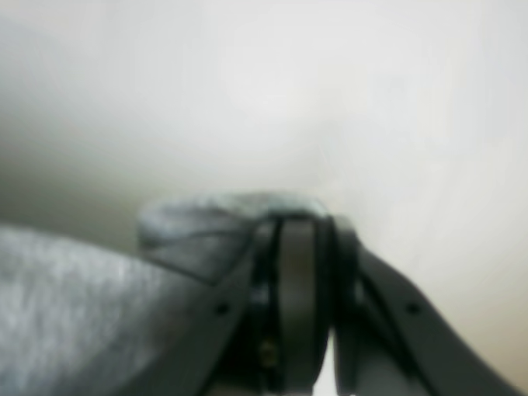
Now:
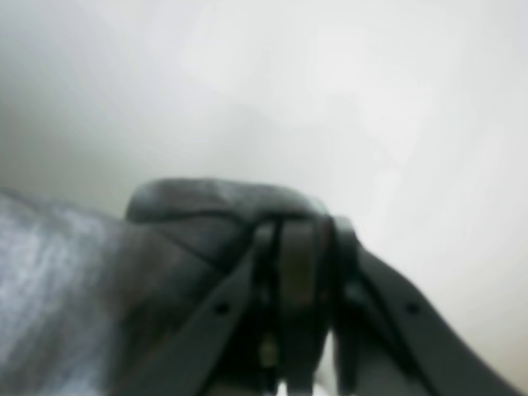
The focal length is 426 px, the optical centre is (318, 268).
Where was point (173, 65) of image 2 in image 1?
out of view
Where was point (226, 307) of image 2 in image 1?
on the gripper
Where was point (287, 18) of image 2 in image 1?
out of view
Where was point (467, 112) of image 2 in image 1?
out of view
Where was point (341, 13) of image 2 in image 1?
out of view
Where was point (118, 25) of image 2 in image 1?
out of view
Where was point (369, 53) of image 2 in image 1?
out of view
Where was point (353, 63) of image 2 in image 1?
out of view
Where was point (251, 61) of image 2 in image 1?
out of view
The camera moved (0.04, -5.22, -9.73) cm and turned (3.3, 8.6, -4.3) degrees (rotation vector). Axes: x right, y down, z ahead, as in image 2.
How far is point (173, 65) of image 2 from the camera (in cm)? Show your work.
In image 1: out of view, so can't triangulate
Depth by eye ≈ 43.6 cm
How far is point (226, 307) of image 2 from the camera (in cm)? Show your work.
In image 1: it moves with the camera, so can't triangulate
Depth by eye ≈ 8.8 cm
